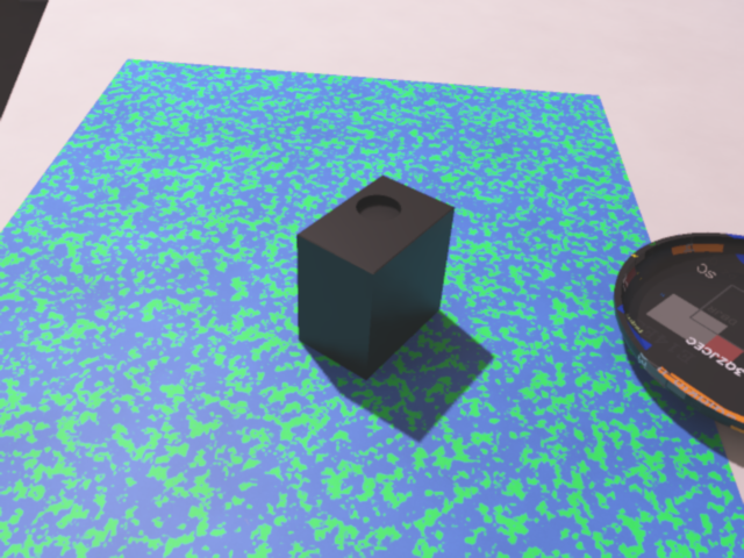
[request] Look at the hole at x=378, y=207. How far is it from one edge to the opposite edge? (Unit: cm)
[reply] ~2.3cm
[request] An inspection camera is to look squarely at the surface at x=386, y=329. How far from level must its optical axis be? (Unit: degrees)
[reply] ~0 degrees
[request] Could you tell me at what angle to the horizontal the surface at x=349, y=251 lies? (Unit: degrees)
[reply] ~0 degrees
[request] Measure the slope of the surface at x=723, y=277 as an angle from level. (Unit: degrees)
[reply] ~1 degree
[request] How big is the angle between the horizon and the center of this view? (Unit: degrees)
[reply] ~40 degrees
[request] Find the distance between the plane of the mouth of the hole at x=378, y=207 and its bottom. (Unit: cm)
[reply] ~0.5cm
